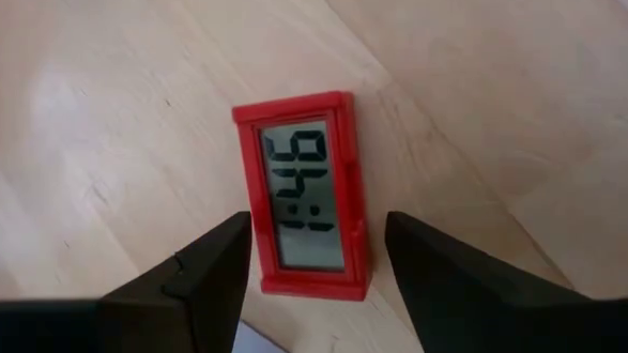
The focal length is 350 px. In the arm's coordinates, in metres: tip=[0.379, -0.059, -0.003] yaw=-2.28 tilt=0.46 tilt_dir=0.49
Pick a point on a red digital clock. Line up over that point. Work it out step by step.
Red digital clock: pixel (304, 196)
Where the gripper would land: (325, 225)
Gap right in the picture ~ -0.005 m
Gap up in the picture ~ 0.010 m
Picture right, in the arm's axes = (cos(yaw), sin(yaw)) = (cos(-2.28), sin(-2.28)) = (-0.651, -0.759)
Picture up, in the arm's axes = (-sin(yaw), cos(yaw)) = (0.759, -0.651)
Move = gap right * picture right + gap up * picture up = -0.005 * (-0.651, -0.759) + 0.010 * (0.759, -0.651) = (0.011, -0.003) m
New position = tip + move = (0.379, -0.059) + (0.011, -0.003) = (0.390, -0.062) m
Distance to move = sqrt(0.011**2 + (-0.003)**2) = 0.011 m
Lined up before moving (within 0.02 m)? 0.011 < 0.02, so yes
